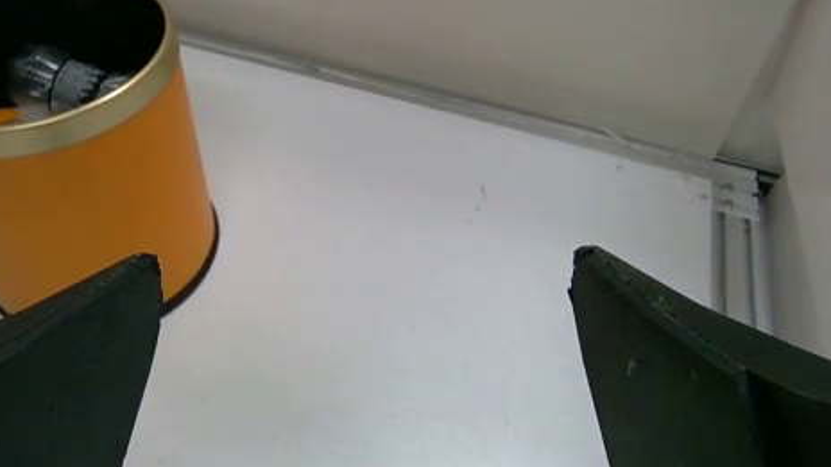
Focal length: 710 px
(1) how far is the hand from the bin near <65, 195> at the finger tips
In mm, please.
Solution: About 449 mm.
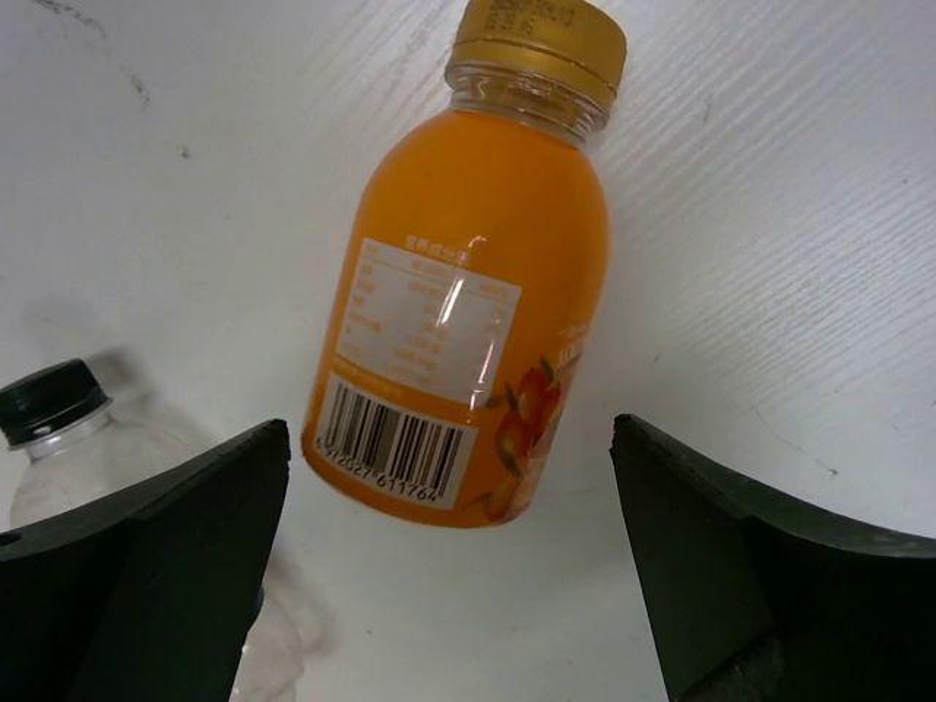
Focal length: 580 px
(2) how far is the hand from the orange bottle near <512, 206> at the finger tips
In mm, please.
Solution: About 59 mm.
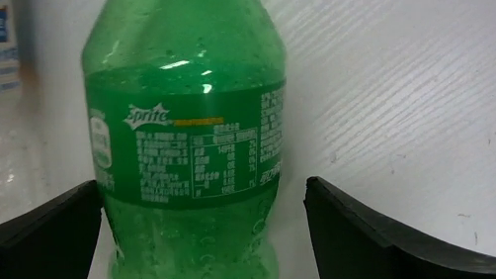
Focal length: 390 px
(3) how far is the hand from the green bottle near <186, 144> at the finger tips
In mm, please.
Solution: About 49 mm.
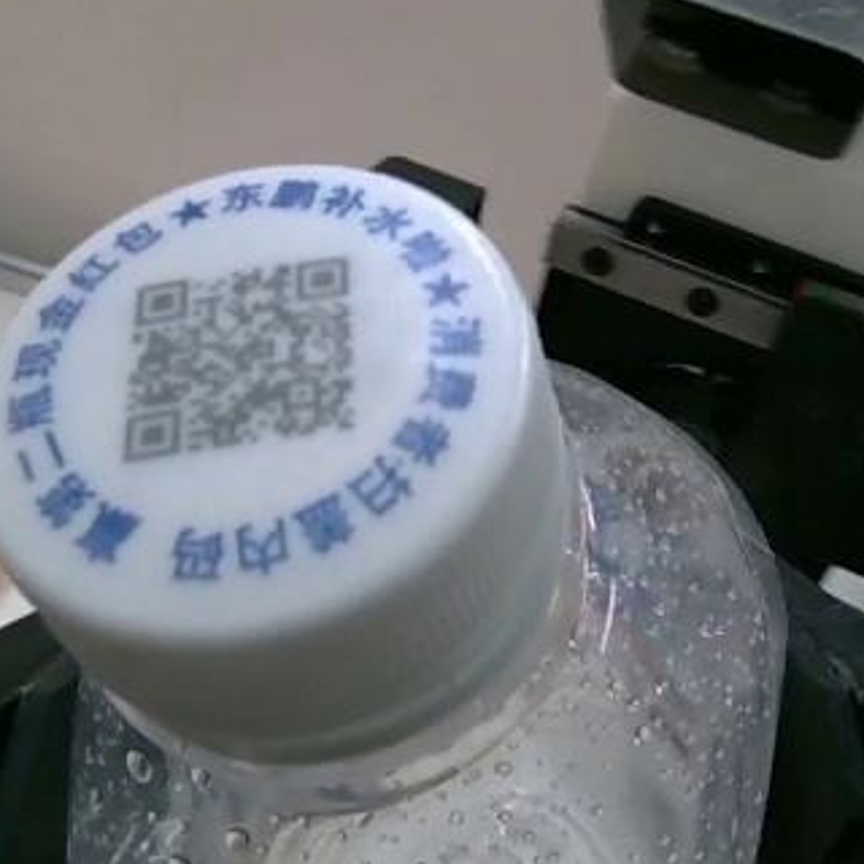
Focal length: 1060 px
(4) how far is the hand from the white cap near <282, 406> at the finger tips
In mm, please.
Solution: About 85 mm.
